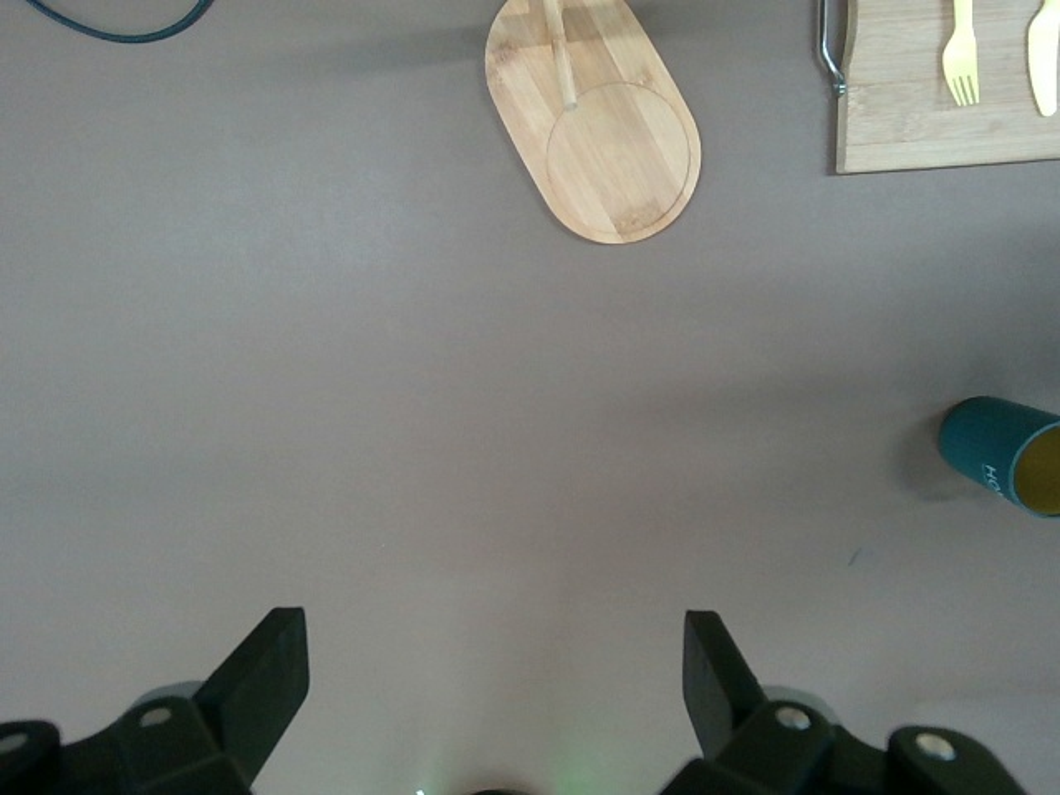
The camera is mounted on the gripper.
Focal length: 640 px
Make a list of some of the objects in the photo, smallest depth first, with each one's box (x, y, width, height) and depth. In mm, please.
teal cup: [939, 396, 121, 121], 507 mm
rectangular wooden tray: [836, 0, 224, 174], 517 mm
oval wooden board: [485, 0, 216, 243], 534 mm

